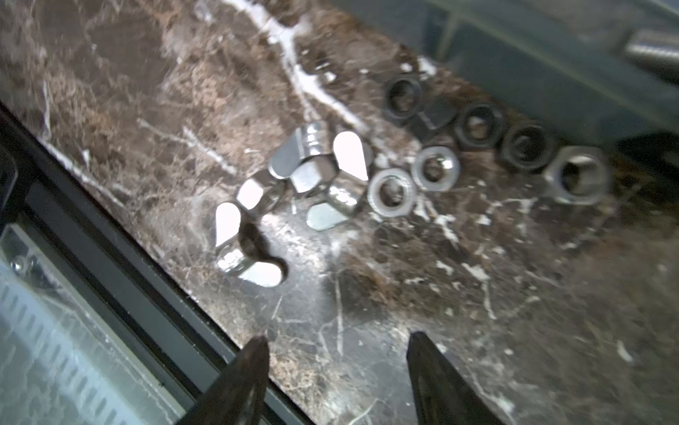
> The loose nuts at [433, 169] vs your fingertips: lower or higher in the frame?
higher
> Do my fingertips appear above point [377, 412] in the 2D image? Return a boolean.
true
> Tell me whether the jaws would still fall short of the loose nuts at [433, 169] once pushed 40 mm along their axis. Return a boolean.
true
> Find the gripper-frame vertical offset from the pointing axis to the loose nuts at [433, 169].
4.8 cm up
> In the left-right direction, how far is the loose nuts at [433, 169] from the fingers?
5.2 cm to the right
